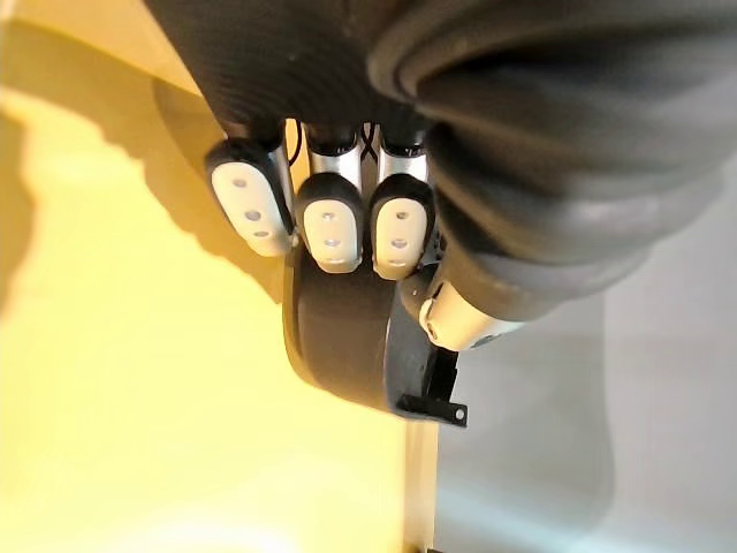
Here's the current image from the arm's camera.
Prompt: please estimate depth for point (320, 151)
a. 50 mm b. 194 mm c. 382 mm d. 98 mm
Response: d

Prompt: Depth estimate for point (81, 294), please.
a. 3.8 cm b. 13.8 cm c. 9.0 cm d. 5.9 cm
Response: c

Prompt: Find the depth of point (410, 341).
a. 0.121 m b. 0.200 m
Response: b

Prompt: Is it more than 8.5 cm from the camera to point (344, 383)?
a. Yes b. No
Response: a

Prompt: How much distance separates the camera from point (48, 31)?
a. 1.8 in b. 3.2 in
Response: b

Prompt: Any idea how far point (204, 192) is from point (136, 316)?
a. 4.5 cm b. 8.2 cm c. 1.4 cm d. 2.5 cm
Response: a

